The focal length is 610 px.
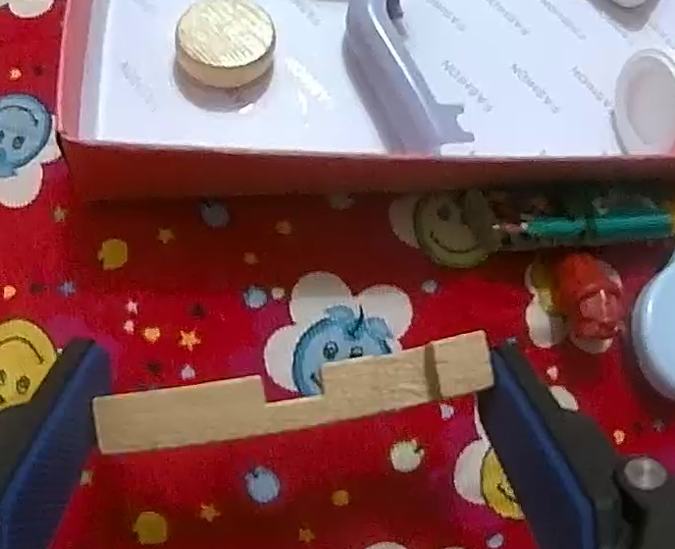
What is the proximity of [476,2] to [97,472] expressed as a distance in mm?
201

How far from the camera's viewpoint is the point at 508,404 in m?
0.103

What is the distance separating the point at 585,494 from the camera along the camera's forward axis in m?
0.076

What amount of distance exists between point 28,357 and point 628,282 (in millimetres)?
176

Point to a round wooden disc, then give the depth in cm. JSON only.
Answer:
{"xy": [225, 38], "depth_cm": 16.7}

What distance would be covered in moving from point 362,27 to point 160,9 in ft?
0.227

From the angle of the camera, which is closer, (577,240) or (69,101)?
(69,101)

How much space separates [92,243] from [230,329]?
0.148 feet

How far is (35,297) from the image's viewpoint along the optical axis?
14.7 centimetres

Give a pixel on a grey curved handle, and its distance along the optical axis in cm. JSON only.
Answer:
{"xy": [394, 59], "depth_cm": 16.9}

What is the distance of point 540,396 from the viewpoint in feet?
0.323

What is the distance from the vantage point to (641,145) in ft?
0.600

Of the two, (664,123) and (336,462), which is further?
(664,123)

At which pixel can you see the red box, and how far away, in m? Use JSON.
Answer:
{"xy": [411, 173], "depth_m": 0.151}

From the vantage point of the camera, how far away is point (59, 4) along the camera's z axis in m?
0.180

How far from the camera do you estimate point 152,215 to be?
0.160m

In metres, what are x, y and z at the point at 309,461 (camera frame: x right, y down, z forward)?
(-0.006, 0.046, 0.144)

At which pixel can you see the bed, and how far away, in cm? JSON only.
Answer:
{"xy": [218, 326], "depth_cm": 15.3}

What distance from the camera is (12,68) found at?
0.167 metres

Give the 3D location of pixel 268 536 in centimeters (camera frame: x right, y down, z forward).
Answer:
(-1.6, 6.4, 13.6)

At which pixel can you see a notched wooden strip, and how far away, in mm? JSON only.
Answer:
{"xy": [289, 415], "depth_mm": 107}

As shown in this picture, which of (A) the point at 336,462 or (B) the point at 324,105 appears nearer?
(A) the point at 336,462
